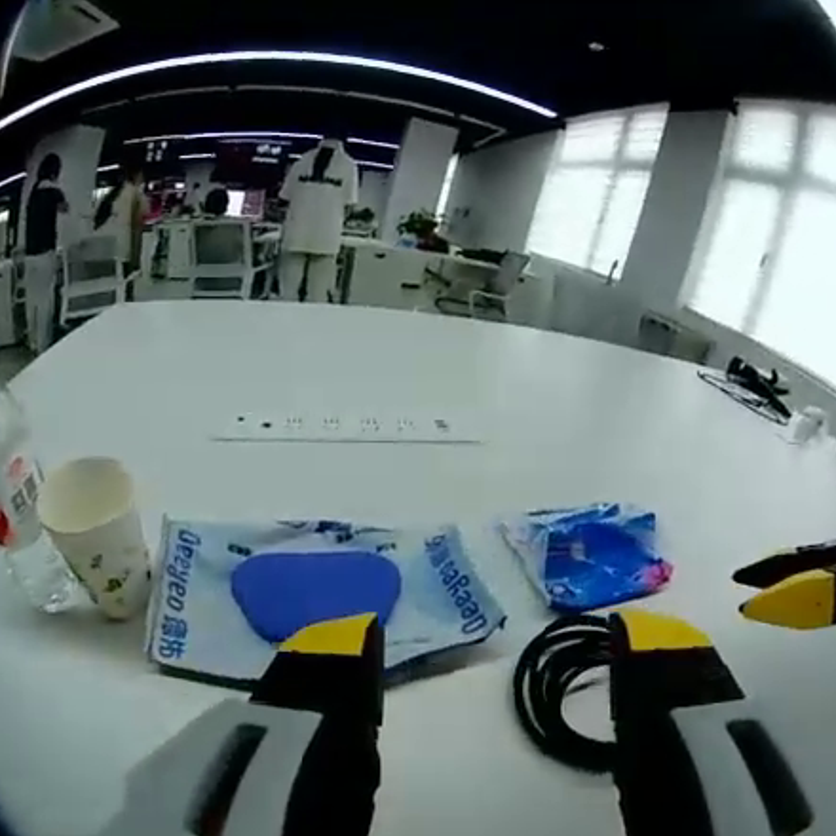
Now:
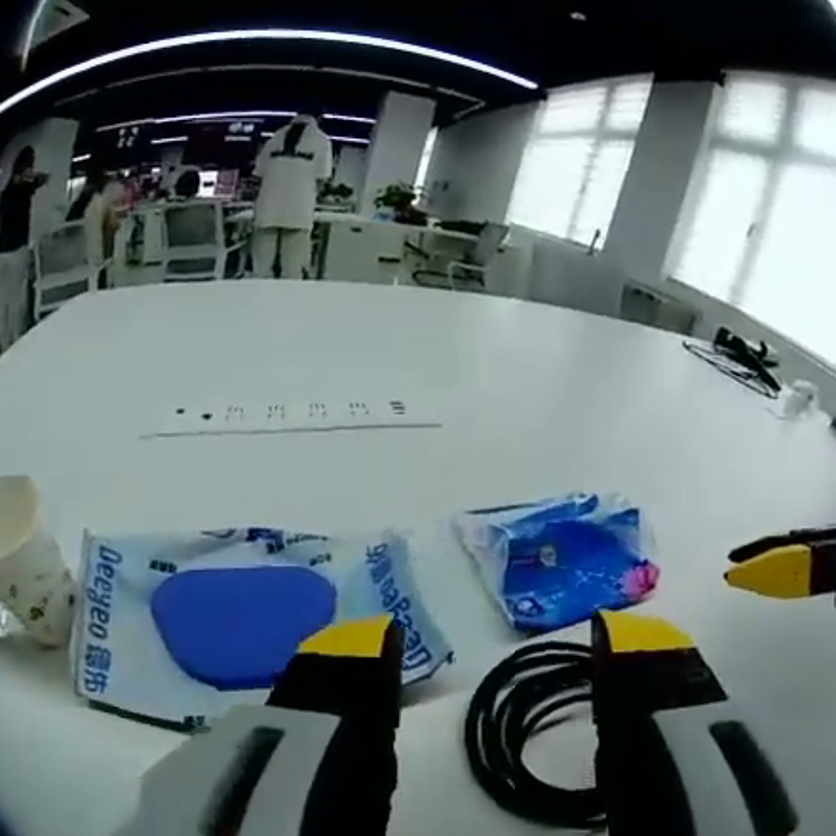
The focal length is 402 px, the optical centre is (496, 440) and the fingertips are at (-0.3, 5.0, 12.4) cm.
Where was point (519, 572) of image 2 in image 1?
[556, 560]
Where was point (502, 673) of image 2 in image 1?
[542, 642]
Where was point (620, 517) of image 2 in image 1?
[639, 521]
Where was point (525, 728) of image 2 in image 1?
[562, 685]
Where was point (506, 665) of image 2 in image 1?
[544, 636]
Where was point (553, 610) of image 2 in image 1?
[583, 595]
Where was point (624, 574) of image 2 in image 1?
[641, 569]
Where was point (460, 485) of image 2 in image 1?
[502, 492]
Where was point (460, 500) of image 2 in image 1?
[502, 504]
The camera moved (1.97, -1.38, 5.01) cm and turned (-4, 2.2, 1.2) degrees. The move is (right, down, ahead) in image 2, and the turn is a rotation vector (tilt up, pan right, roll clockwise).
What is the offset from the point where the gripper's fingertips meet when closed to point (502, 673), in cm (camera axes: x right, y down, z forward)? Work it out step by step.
In image 1: (542, 642)
Lens distortion: too large to triangulate
Estimated depth ~ 18.5 cm
Right of the camera ~ 0.3 cm
Down from the camera ~ 12.2 cm
Offset = (right, down, depth) - fingertips = (0.3, 12.2, 18.5) - (-0.3, 5.0, 12.4) = (0.6, 7.2, 6.1) cm
Is that point where the fingertips would close? no
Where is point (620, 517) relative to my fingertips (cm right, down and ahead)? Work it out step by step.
In image 1: (639, 521)
Lens distortion: small
Corrected for the turn = (639, 521) rotated by (4, -2.2, -1.2) degrees = (622, 489)
Parallax in y = 489 - 517 = -28 px
Pixels from centre = 489 - 440 = 49 px
Depth = (focal length * move down - pixels from centre * move ahead) / parallax = (402 * (-1.38) - 49 * 5.01) / (-28) = (-554.76 - 245.49) / (-28) = -800.25 / (-28) = 28.6 cm
Right of the camera ~ 9.2 cm
Down from the camera ~ 5.8 cm
Offset = (right, down, depth) - fingertips = (9.2, 5.8, 28.6) - (-0.3, 5.0, 12.4) = (9.5, 0.8, 16.2) cm
Is that point where the fingertips would close? no
